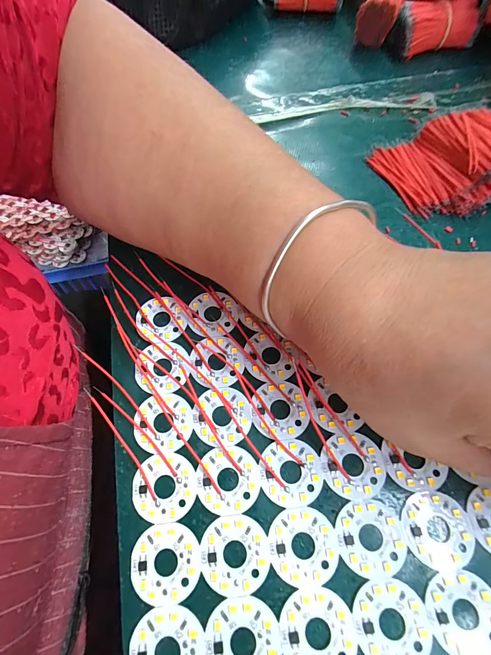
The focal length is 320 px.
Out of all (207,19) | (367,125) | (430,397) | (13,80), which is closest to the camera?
(430,397)

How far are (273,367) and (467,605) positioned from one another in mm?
131

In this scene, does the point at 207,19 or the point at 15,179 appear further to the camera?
the point at 207,19

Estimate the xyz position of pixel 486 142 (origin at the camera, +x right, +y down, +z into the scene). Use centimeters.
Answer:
(16.3, -12.4, 23.2)

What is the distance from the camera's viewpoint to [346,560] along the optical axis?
13.8cm

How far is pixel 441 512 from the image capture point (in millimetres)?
148

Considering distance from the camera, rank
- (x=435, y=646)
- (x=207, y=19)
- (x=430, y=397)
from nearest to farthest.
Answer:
(x=430, y=397) → (x=435, y=646) → (x=207, y=19)

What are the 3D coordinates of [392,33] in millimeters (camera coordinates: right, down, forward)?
(138, -276, 324)

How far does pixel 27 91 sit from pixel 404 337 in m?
0.203

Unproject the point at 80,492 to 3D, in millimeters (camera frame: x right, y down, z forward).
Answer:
(-104, 105, 191)

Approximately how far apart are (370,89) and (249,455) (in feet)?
1.125

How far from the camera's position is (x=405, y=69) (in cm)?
32.3

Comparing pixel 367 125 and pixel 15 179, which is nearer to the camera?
pixel 15 179

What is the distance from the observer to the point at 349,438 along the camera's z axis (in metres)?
0.163

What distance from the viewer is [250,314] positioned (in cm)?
19.5

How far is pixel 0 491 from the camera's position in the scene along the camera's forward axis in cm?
12.2

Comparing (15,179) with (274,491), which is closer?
(274,491)

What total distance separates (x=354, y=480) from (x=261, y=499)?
0.046 meters

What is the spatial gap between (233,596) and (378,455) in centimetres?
9.2

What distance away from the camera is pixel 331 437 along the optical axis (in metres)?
0.163

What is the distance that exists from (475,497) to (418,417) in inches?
3.17

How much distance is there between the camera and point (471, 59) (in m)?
0.326

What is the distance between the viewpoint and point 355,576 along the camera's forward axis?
0.136m
